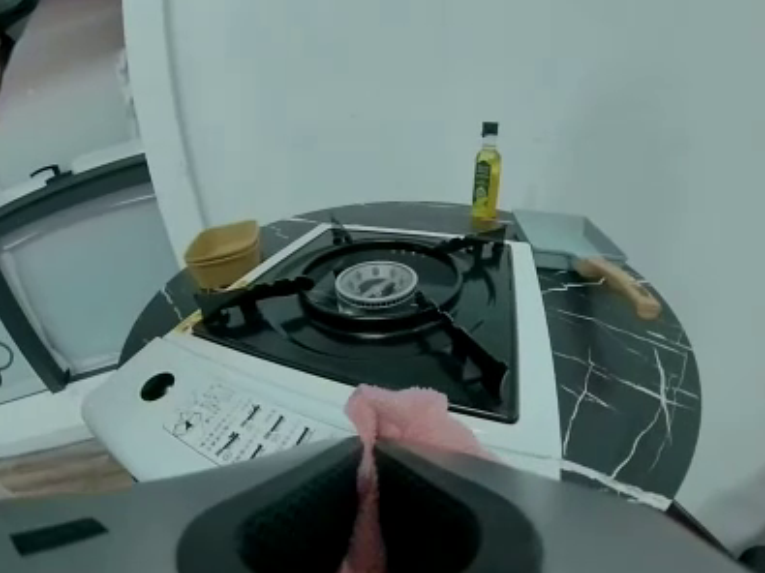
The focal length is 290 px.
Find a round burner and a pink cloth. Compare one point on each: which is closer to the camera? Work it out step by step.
Round burner: pixel (372, 283), depth ~ 25.5 cm
Pink cloth: pixel (415, 415), depth ~ 11.1 cm
Compare the depths: 11.1 < 25.5
Closer: pink cloth
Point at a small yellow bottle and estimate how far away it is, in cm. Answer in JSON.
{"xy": [485, 194], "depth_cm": 60.9}
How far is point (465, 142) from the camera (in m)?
1.043
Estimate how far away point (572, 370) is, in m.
0.250
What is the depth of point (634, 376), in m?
0.232
